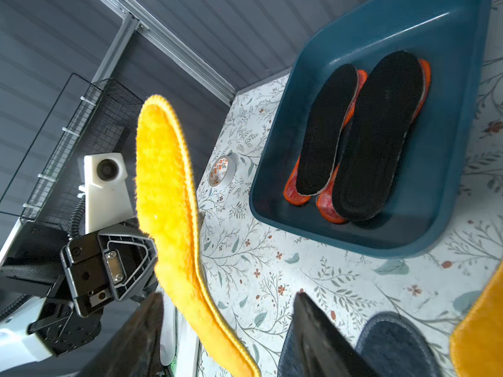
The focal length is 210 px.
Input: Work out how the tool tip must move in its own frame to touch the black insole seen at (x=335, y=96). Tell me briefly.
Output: 178 millimeters to the right, 47 millimeters up and 326 millimeters forward to get there.
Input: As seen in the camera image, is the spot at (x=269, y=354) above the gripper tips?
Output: No.
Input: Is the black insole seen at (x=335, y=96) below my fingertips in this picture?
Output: No.
